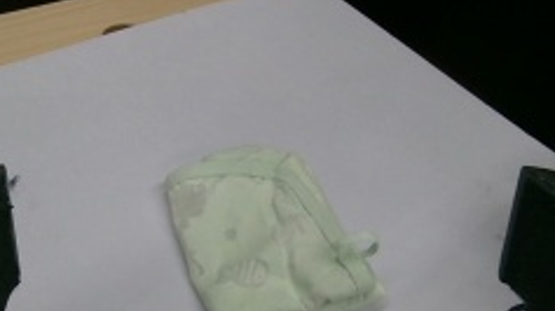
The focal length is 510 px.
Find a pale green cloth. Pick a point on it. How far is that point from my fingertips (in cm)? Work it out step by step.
Where the fingertips would meet: at (272, 193), depth ≈ 11.2 cm
Pale green cloth: at (279, 272), depth ≈ 31.5 cm
Ahead = object depth - fingertip depth = 31.5 - 11.2 = 20.3 cm
Right of the fingertips ≈ 2.3 cm
Down from the fingertips ≈ 5.2 cm
Total distance = √(ahead² + right² + down²) = √(20.3² + 2.3² + 5.2²) = 21.1 cm
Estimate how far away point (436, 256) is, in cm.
37.2
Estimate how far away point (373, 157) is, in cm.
42.8
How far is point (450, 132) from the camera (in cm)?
46.9
